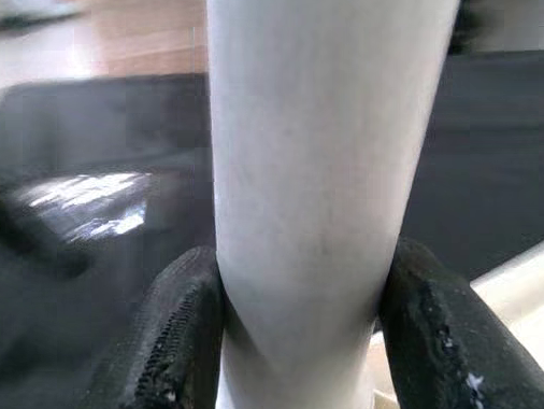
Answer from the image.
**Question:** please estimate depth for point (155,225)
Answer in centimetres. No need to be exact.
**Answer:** 27

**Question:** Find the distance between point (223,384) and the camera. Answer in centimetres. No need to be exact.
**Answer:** 10

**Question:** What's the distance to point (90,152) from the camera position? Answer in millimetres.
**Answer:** 341

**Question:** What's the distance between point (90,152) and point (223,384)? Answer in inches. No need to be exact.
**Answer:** 11

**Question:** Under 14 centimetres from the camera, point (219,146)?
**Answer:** Yes

